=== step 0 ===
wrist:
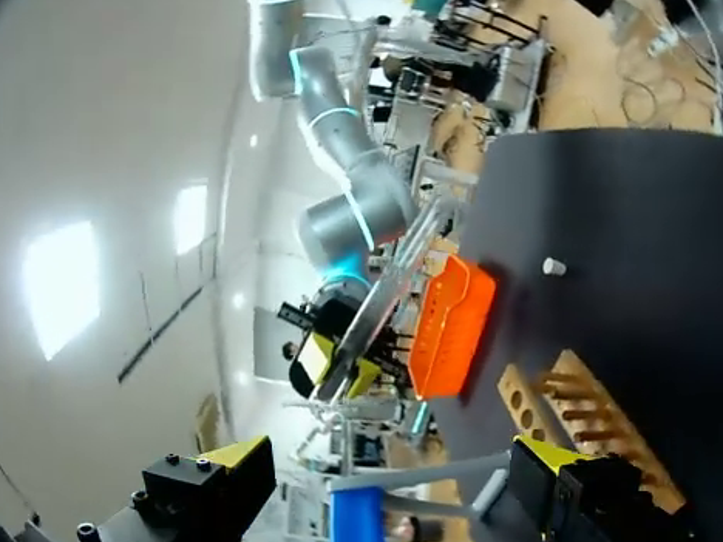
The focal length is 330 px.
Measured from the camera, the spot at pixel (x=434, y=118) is 477 centimeters away.
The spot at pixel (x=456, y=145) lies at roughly 348 centimeters from the camera.
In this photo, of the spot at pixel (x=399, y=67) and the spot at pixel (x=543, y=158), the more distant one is the spot at pixel (x=399, y=67).
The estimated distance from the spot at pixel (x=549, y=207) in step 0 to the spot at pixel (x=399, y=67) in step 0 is 376 centimeters.
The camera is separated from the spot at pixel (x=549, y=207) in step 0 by 44 centimeters.
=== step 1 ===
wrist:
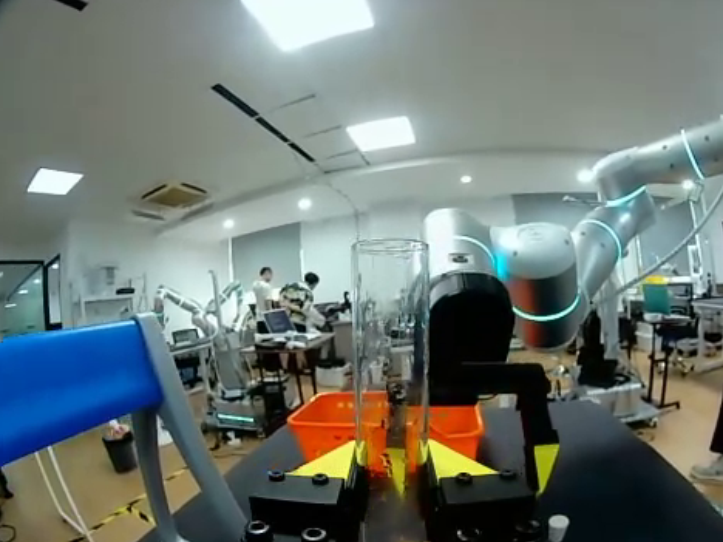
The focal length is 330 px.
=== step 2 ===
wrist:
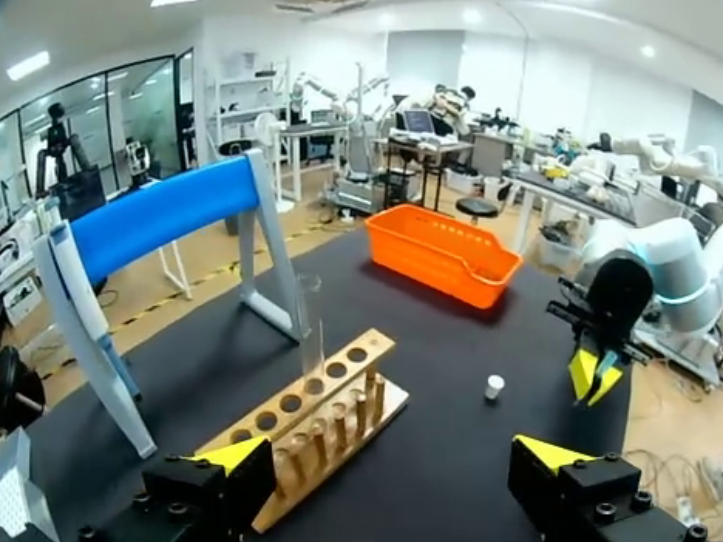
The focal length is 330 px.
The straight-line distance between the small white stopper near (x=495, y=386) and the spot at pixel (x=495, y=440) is 7 centimeters.
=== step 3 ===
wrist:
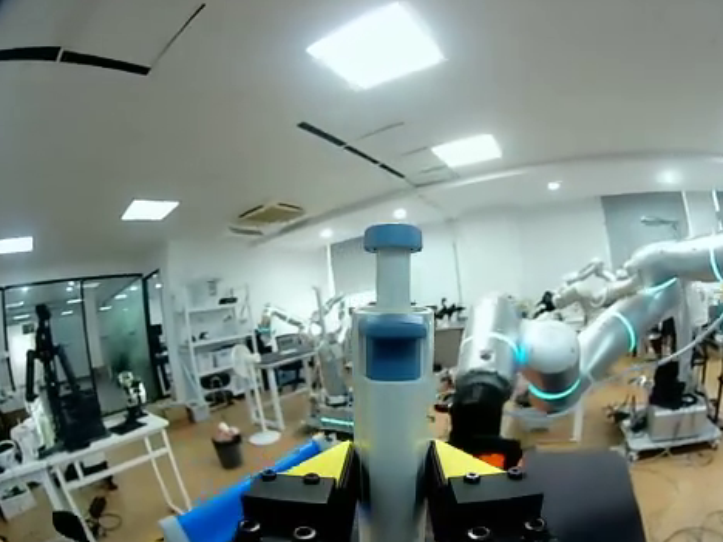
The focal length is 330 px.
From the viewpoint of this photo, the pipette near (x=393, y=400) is 9 centimeters away.
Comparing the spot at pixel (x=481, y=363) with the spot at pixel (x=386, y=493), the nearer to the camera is the spot at pixel (x=386, y=493).
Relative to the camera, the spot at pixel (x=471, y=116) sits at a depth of 243 centimeters.
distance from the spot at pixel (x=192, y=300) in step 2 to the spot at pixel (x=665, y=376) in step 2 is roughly 298 centimeters
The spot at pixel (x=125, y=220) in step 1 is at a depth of 396 centimeters.
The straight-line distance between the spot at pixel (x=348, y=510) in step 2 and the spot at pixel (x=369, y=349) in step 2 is 18 centimeters.
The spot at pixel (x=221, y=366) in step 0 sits 427 centimeters from the camera.
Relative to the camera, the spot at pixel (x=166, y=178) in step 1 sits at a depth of 316 centimeters.
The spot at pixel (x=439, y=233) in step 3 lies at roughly 554 centimeters from the camera.
